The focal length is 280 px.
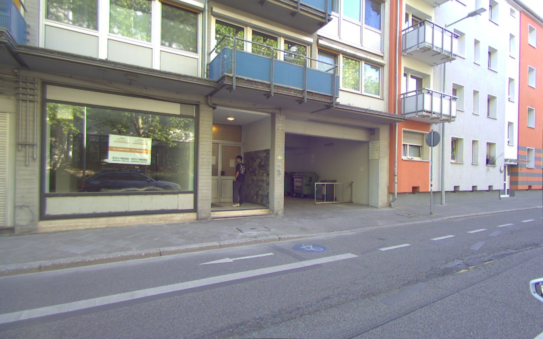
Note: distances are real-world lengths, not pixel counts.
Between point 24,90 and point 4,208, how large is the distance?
253 cm

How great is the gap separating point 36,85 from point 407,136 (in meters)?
13.8

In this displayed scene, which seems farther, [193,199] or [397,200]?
[397,200]

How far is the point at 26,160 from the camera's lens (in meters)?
6.17

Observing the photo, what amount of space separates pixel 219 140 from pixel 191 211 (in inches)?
146

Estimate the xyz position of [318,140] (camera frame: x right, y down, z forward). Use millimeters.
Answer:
(2546, -1702, 15767)

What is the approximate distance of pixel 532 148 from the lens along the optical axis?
795 inches

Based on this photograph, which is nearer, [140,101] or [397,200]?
[140,101]

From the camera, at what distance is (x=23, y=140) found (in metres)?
6.12

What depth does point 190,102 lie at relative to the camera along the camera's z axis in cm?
805

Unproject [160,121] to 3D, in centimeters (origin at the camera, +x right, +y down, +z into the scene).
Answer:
(-365, -157, 901)

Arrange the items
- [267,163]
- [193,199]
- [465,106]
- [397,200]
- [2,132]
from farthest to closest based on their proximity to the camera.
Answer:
1. [465,106]
2. [397,200]
3. [267,163]
4. [193,199]
5. [2,132]

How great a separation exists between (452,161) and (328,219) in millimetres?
9941

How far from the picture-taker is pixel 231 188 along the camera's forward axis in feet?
32.2

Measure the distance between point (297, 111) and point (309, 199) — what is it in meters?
5.11

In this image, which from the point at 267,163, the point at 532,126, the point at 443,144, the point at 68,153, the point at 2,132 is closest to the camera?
the point at 2,132

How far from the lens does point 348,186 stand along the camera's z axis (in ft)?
45.3

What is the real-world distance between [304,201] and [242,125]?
169 inches

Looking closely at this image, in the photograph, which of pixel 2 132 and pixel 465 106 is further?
pixel 465 106

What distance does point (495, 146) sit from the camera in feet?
56.6

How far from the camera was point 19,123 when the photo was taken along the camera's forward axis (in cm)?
617

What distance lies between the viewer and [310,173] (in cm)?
1536

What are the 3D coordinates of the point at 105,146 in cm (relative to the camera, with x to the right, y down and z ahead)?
(-423, -62, 702)
